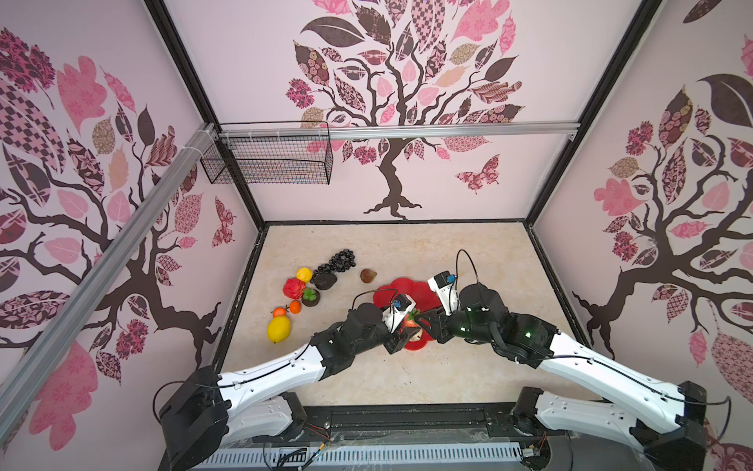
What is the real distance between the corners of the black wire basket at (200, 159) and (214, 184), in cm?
7.9
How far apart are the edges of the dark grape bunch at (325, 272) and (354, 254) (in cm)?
12.8
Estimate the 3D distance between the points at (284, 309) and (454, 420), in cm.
62.0
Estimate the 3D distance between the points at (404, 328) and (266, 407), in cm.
34.8
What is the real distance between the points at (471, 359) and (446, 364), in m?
0.08
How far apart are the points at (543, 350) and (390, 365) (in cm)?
48.6
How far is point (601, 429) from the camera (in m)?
0.53
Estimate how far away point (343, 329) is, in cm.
60.4
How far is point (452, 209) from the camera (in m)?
1.26
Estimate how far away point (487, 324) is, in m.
0.52
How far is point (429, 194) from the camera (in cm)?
119.9
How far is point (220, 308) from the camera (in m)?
0.98
